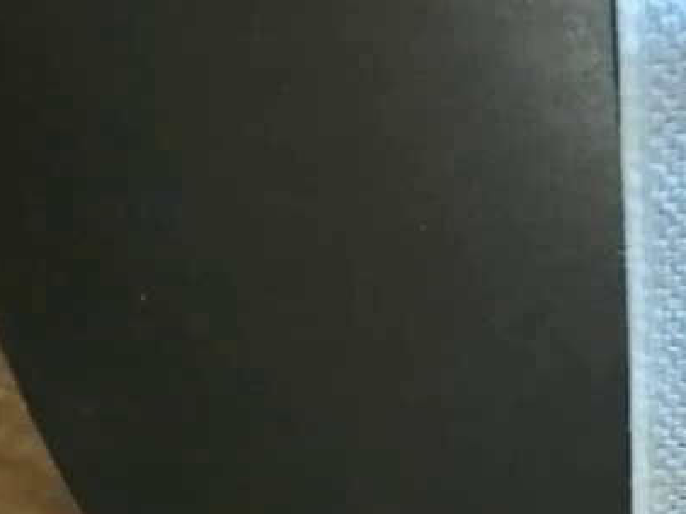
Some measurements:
pixel (x=206, y=491) depth (from camera): 37 cm
pixel (x=554, y=428) / pixel (x=673, y=428) distance: 3 cm
pixel (x=206, y=491) to pixel (x=159, y=288) dist: 7 cm
